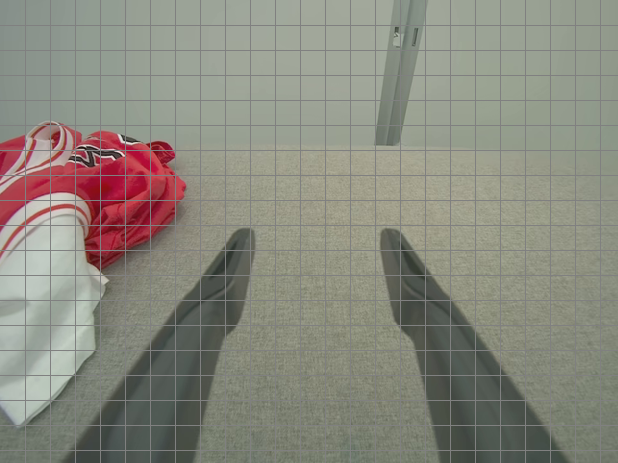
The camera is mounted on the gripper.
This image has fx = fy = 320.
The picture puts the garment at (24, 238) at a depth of 7.4 inches.
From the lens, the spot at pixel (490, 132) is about 31.4 inches away.
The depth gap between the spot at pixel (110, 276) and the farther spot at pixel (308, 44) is 16.0 inches.
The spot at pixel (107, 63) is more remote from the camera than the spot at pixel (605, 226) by 13.8 inches.
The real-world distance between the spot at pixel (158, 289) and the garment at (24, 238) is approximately 3.5 inches.
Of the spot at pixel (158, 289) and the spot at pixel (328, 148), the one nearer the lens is the spot at pixel (158, 289).
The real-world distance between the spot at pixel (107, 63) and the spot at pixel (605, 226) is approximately 35.2 inches.
